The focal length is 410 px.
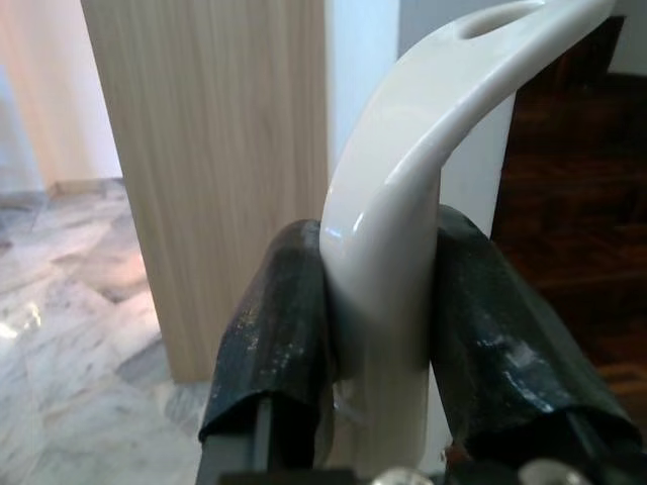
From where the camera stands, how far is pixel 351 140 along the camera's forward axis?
0.072 metres

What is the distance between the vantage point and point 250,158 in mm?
869

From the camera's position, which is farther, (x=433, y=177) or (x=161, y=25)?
(x=161, y=25)

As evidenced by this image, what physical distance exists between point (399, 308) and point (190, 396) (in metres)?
1.140

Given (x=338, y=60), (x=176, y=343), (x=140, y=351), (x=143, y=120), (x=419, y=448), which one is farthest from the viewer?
(x=140, y=351)

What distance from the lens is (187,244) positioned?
0.929 m

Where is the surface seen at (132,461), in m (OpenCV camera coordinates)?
(-0.418, 0.493, 0.902)

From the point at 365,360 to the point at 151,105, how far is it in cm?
86.5

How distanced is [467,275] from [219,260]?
0.931 m

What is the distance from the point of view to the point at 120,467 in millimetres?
890

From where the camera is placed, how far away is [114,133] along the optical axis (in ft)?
2.707

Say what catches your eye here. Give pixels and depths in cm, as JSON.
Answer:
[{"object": "white dustpan handle", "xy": [405, 201], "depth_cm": 6.0}]

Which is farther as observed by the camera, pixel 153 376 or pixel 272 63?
pixel 153 376

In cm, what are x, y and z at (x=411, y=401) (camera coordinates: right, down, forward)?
(1.7, 3.2, 8.0)

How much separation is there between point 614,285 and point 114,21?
1.174 m

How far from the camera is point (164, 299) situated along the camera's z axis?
977 mm

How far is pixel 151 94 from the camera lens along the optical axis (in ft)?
2.637

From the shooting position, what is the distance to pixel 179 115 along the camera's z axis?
32.46 inches
